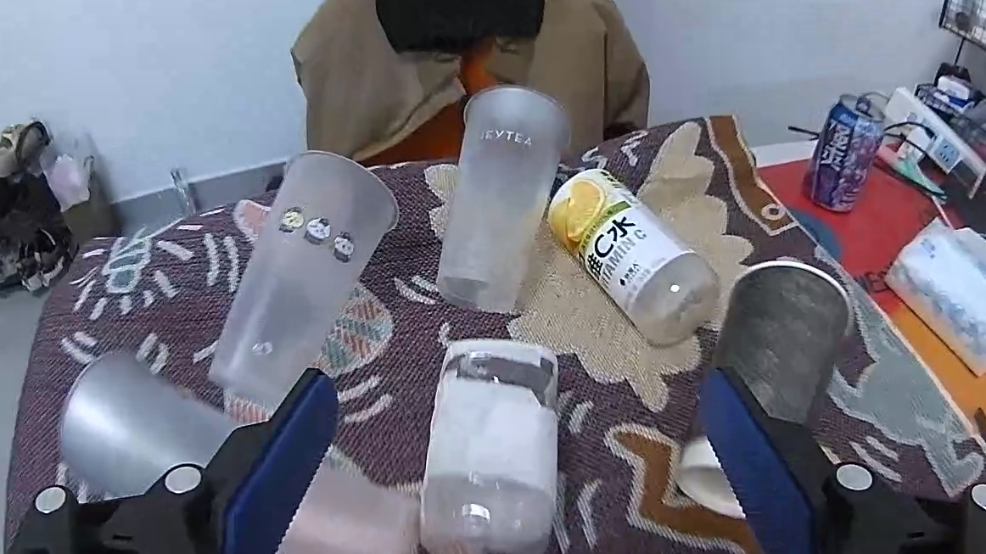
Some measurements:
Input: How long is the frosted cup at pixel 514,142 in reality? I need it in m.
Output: 0.16 meters.
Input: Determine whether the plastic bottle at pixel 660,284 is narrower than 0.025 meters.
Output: No.
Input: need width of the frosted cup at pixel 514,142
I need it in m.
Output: 0.07 meters.
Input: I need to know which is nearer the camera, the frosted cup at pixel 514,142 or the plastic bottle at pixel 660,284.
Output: The plastic bottle.
